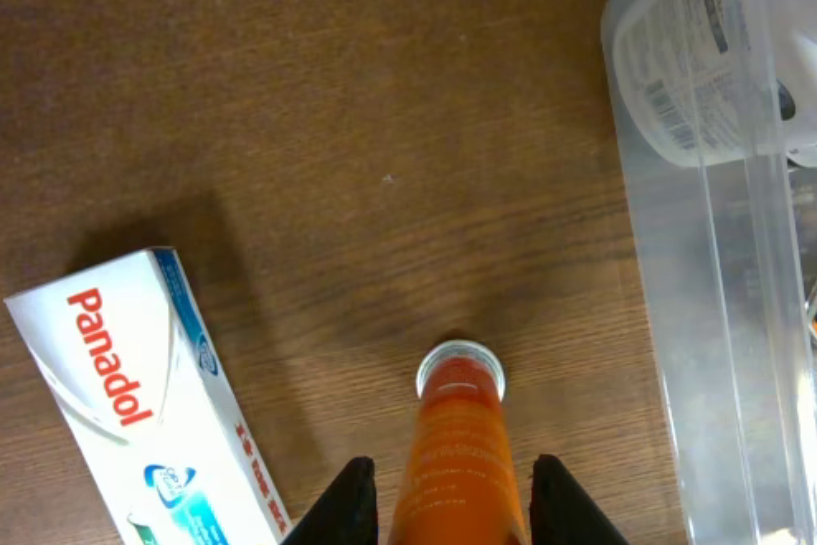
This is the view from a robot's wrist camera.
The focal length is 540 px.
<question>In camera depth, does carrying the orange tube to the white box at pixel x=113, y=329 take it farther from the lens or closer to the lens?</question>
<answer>Farther.</answer>
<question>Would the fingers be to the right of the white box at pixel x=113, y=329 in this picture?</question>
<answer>Yes.</answer>
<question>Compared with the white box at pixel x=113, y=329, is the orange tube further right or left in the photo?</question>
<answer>Right.</answer>
